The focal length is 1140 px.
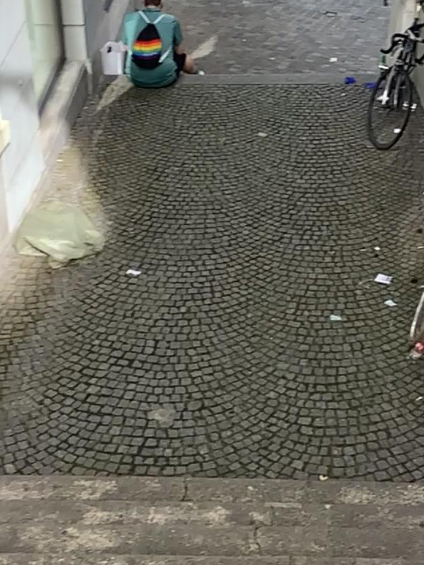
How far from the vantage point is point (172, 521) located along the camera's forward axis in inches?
184

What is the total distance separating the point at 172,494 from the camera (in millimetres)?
4993

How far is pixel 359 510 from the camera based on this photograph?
4.80 meters

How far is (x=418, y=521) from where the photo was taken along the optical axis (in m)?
4.67

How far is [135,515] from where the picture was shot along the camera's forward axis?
4.74m
